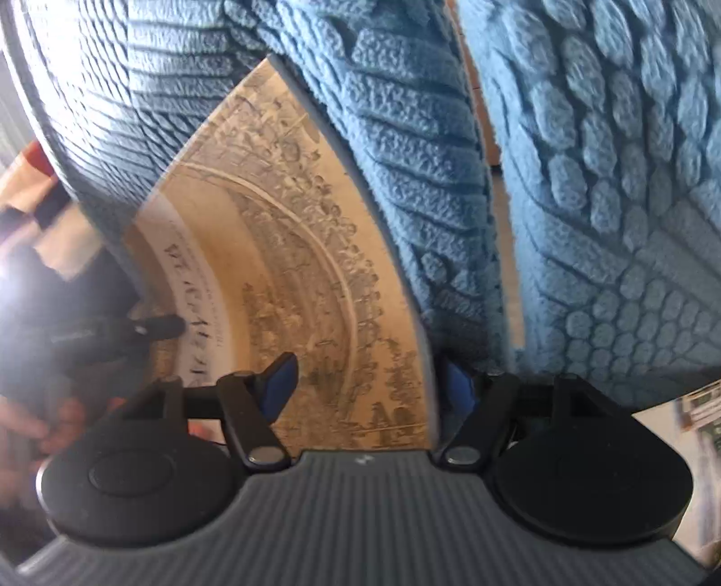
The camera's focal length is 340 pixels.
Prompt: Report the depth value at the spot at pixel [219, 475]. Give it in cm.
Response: 4.7 centimeters

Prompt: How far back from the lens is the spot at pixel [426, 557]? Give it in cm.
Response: 3.4 centimeters

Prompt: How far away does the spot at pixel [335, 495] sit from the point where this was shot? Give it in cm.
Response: 4.6 centimeters

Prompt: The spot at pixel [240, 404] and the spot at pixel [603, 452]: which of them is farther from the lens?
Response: the spot at pixel [240, 404]

